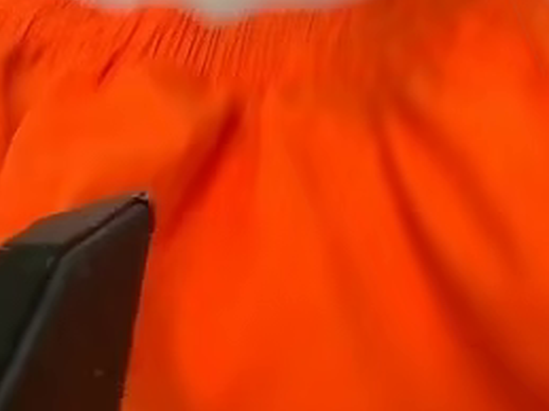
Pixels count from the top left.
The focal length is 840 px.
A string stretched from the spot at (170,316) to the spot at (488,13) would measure 12.7 cm.
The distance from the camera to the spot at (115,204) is 10.2 cm.
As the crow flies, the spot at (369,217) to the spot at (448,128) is 3.2 cm.
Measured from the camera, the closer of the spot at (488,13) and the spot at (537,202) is the spot at (537,202).
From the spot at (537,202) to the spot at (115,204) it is 12.1 cm.
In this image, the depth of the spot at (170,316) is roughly 20.1 cm.
